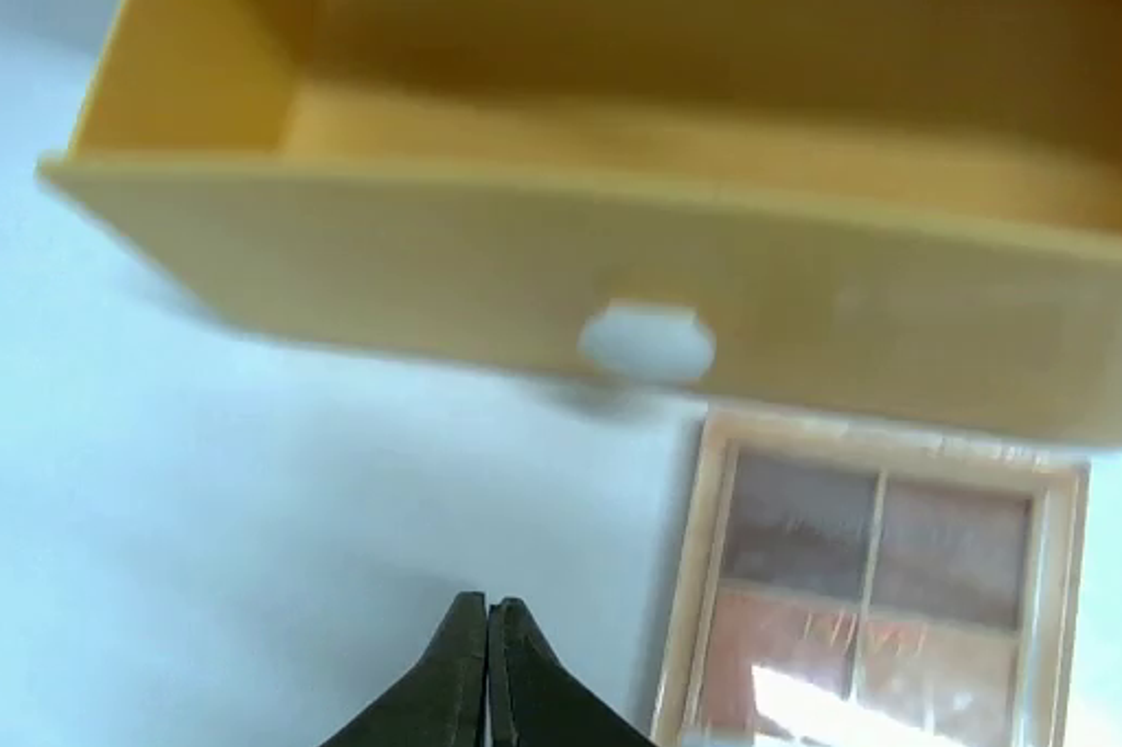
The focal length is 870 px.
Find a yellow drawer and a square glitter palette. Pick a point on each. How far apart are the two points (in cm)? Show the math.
Yellow drawer: pixel (899, 169), depth: about 17.7 cm
Square glitter palette: pixel (875, 596), depth: about 16.1 cm
Gap across the image: about 8.7 cm
Depth gap = 17.7 - 16.1 = 1.6 cm
Total distance = sqrt(gap across the image^2 + depth gap^2) = sqrt(8.7^2 + 1.6^2) = 8.8 cm
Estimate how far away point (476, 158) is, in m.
0.192
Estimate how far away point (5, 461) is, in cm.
19.9
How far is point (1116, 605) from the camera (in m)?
0.154
